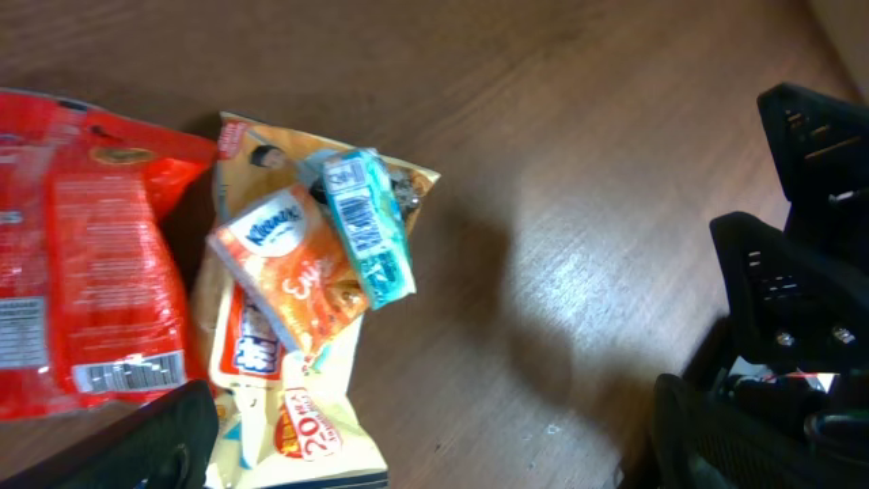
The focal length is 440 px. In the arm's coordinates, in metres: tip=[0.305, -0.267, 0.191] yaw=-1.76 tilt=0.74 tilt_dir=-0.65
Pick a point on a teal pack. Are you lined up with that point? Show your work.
Teal pack: pixel (364, 224)
Where the gripper would land, going straight down: (318, 355)
Gap right in the picture: about 0.007 m
Gap up in the picture: about 0.063 m
Picture right, in the arm's axes = (cos(yaw), sin(yaw)) = (cos(-1.76), sin(-1.76)) = (-0.188, -0.982)
Picture up, in the arm's axes = (-sin(yaw), cos(yaw)) = (0.982, -0.188)
Move = gap right * picture right + gap up * picture up = 0.007 * (-0.188, -0.982) + 0.063 * (0.982, -0.188) = (0.061, -0.019) m
Goal = tip + move = (0.305, -0.267) + (0.061, -0.019) = (0.366, -0.286) m
Distance to move = sqrt(0.061^2 + (-0.019)^2) = 0.064 m
Lined up (within 0.02 m)? 0.064 >= 0.02, so no
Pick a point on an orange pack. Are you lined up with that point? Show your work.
Orange pack: pixel (285, 265)
Where the gripper would land, going straight down: (318, 355)
Gap right in the picture: about -0.025 m
Gap up in the picture: about 0.045 m
Picture right, in the arm's axes = (cos(yaw), sin(yaw)) = (cos(-1.76), sin(-1.76)) = (-0.188, -0.982)
Picture up, in the arm's axes = (-sin(yaw), cos(yaw)) = (0.982, -0.188)
Move = gap right * picture right + gap up * picture up = -0.025 * (-0.188, -0.982) + 0.045 * (0.982, -0.188) = (0.049, 0.016) m
Goal = tip + move = (0.305, -0.267) + (0.049, 0.016) = (0.354, -0.251) m
Distance to move = sqrt(0.049^2 + 0.016^2) = 0.052 m
Lined up (within 0.02 m)? 0.052 >= 0.02, so no
